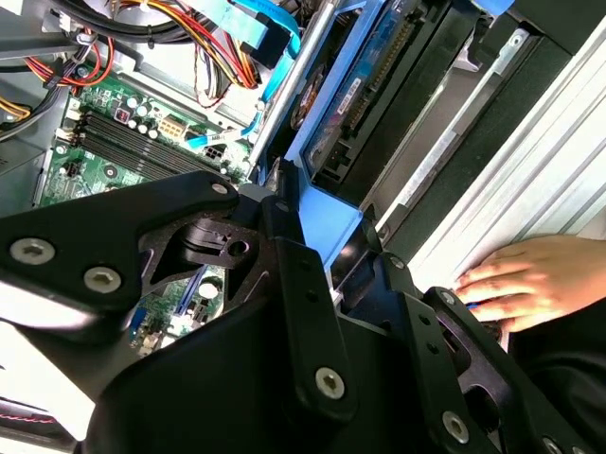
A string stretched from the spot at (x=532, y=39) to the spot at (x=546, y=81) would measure 2.0 cm.
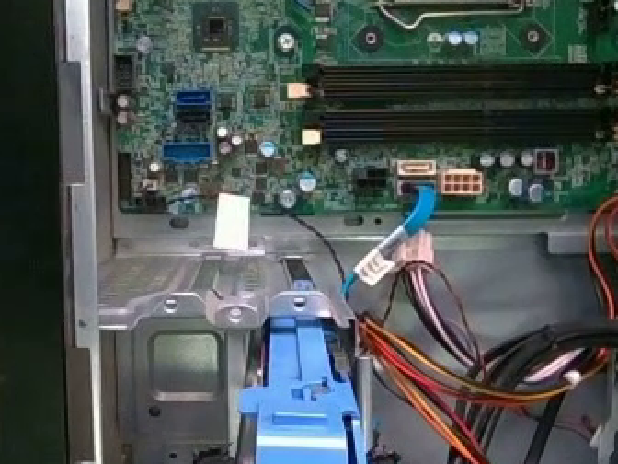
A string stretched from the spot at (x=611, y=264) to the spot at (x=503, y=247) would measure 4.9 cm.
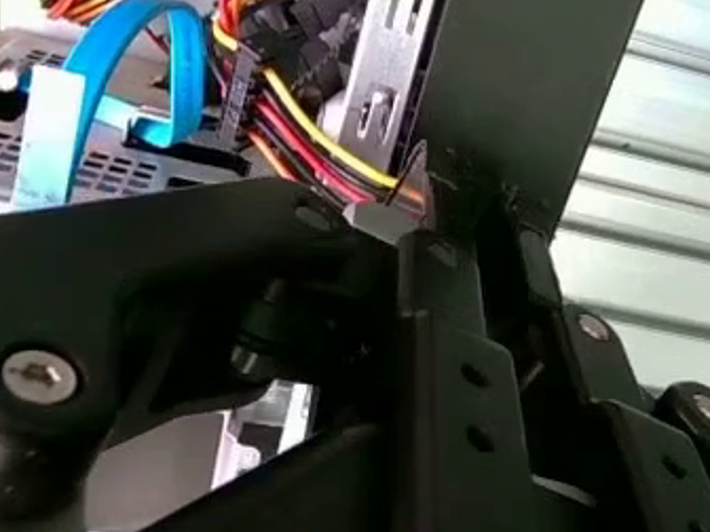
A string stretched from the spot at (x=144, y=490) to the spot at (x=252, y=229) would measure 17.8 cm.
